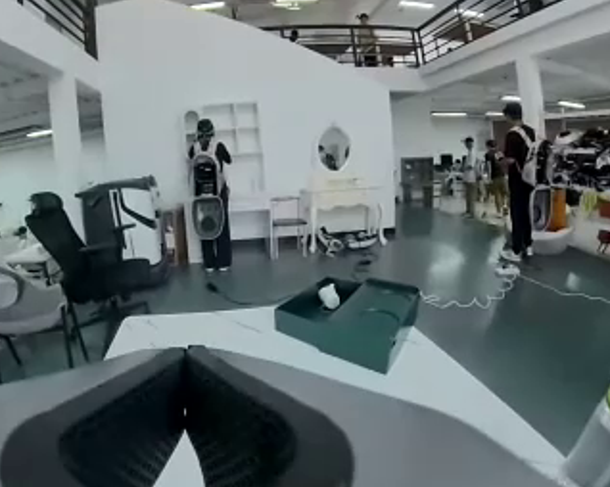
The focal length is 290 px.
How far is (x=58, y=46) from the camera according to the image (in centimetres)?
174.8

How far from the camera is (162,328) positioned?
0.645 meters

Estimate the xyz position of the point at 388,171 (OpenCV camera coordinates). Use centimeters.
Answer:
(119.4, -96.9, 420.7)

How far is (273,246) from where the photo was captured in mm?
3411

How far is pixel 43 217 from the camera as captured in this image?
4.326 ft

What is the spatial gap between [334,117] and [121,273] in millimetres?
3212

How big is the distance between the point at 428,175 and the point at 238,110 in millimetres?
5328

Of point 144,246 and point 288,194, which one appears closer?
point 144,246

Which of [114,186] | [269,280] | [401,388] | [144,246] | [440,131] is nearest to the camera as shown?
[401,388]

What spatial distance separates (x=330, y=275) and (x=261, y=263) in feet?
2.560

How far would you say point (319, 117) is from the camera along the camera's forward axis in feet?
12.017

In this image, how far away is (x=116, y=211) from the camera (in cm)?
211.9

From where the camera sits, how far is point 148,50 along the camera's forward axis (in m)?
2.821

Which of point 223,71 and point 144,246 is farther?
point 223,71

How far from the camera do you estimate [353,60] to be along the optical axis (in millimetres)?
5374

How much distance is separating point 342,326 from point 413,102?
741.9cm

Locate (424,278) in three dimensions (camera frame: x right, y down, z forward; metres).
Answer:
(1.124, 0.335, 2.874)

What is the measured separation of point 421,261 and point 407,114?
4.737 meters

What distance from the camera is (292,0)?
6.370m

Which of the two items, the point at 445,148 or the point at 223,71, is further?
the point at 445,148

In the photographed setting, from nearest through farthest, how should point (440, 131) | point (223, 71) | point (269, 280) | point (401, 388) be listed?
point (401, 388)
point (269, 280)
point (223, 71)
point (440, 131)

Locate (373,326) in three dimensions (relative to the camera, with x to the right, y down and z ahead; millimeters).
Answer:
(133, 157, 586)

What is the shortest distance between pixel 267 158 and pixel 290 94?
2.857 ft
